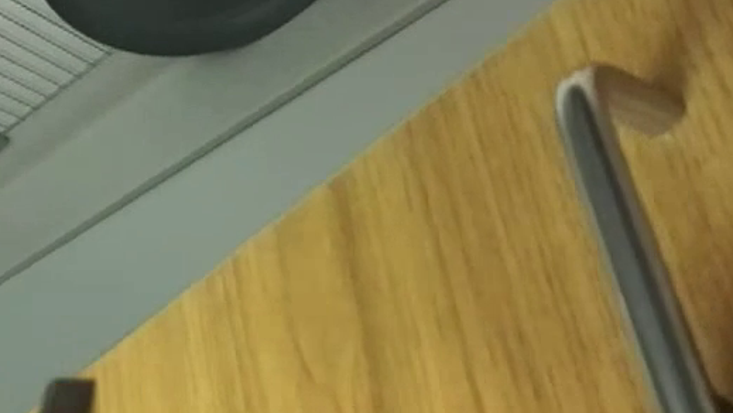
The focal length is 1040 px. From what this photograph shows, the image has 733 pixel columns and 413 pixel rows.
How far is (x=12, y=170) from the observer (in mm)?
1076

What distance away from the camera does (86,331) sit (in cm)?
97.2

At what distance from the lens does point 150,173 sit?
38.52 inches

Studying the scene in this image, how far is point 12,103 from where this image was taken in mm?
990

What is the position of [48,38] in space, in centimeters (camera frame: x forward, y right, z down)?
(92.7, -29.0, -15.5)

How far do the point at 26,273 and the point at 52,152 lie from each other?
5.18 inches

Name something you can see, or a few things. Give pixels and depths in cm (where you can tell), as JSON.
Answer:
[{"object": "light tan cabinet door", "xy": [366, 337]}, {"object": "metal bar handle", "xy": [665, 352], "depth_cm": 15.3}]

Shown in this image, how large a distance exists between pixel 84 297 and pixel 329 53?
0.338m

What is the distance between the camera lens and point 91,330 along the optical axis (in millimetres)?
967

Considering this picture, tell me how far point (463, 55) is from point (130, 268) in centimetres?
36.5

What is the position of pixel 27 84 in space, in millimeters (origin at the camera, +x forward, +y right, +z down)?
(971, -326, -120)

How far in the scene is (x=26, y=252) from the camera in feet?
3.450

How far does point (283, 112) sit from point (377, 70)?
0.313 feet

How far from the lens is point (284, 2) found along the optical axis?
0.913 m

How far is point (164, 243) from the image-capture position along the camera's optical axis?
94.7cm
